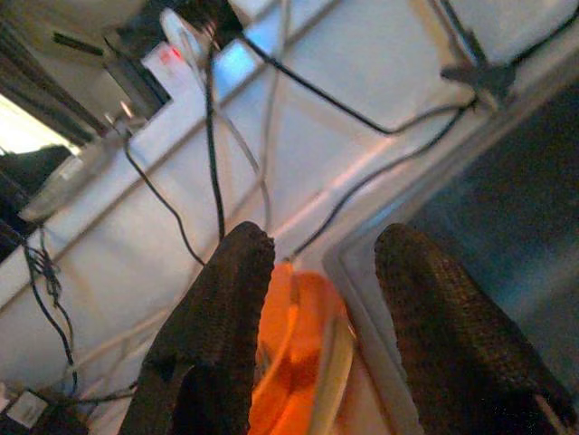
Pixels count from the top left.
Could you estimate how far the orange dish seen at (x=304, y=363) is from the camera?
(1) 175 cm
(2) 94 cm
(3) 50 cm
(4) 27 cm
-> 4
Could you estimate how far pixel (x=447, y=53) is from the camera?
(1) 23 cm
(2) 70 cm
(3) 13 cm
(4) 40 cm
-> 4
Could you estimate how far pixel (x=459, y=130) is from the camera?
(1) 42 cm
(2) 65 cm
-> 1
Could you estimate how far pixel (x=242, y=57) is from the camera?
(1) 38 cm
(2) 17 cm
-> 1
Could you estimate how far pixel (x=223, y=301) is from the camera?
(1) 60 cm
(2) 14 cm
(3) 7 cm
(4) 29 cm
-> 3
